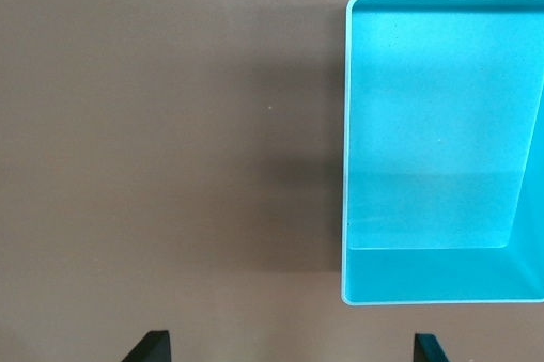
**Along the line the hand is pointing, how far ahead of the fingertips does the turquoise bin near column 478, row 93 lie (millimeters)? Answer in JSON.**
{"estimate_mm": 319}

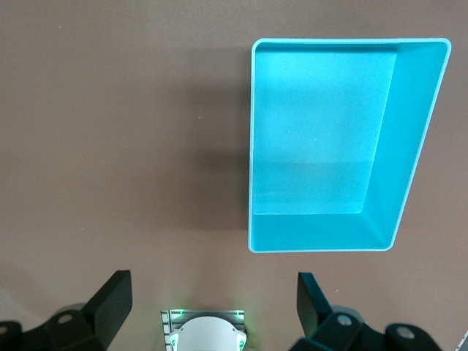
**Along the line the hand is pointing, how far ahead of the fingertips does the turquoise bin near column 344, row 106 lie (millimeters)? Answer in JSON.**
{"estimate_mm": 317}

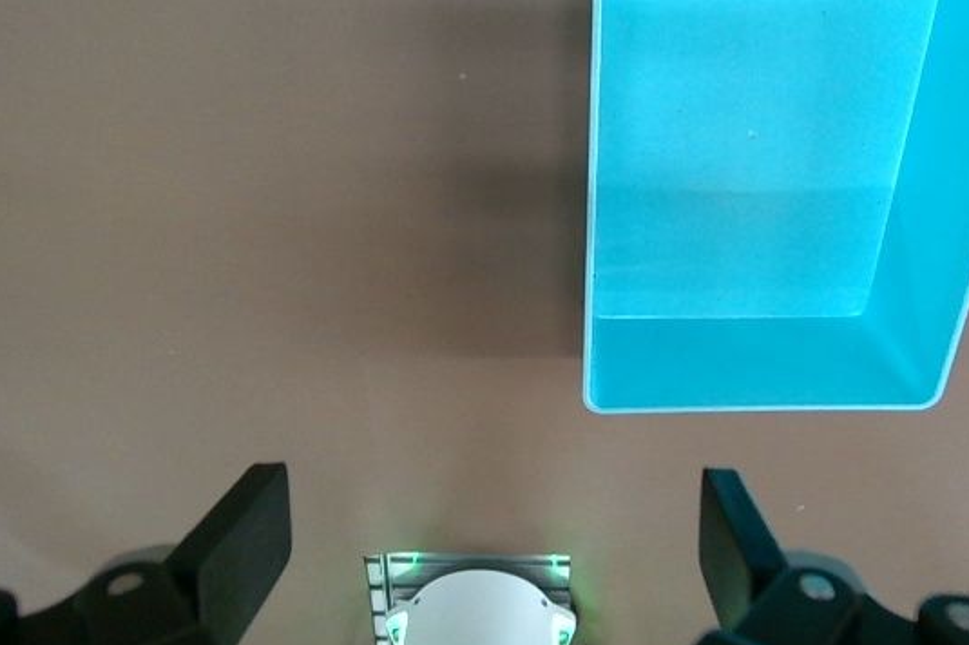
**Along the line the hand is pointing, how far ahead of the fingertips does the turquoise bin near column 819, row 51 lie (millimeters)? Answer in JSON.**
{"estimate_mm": 316}

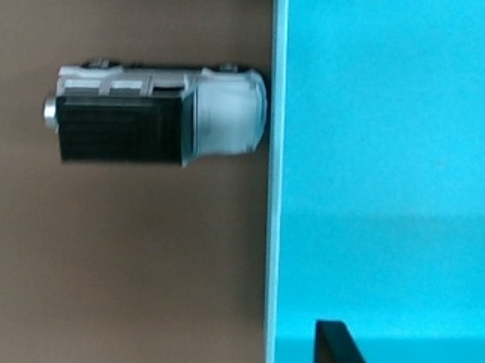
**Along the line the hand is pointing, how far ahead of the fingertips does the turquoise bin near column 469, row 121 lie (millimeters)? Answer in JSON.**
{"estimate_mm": 211}

